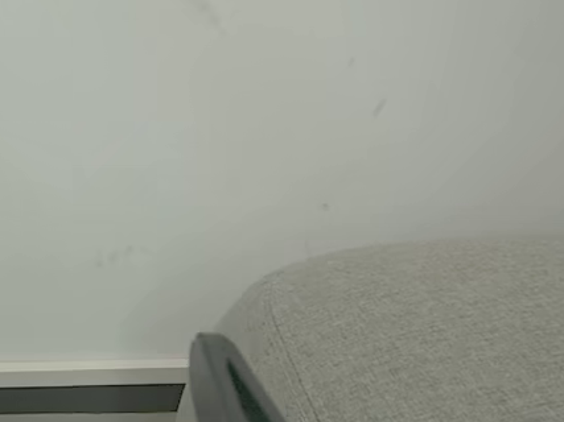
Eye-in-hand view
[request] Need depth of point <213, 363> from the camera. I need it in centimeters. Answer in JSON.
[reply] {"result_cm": 9.7}
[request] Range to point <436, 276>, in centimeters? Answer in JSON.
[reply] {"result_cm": 35.3}
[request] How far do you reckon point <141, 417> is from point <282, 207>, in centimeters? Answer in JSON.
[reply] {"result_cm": 27.9}
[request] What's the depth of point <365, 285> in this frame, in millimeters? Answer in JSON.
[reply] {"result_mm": 352}
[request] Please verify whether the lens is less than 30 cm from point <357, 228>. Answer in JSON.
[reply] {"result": false}
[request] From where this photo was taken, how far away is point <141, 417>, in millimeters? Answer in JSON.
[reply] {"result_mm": 694}
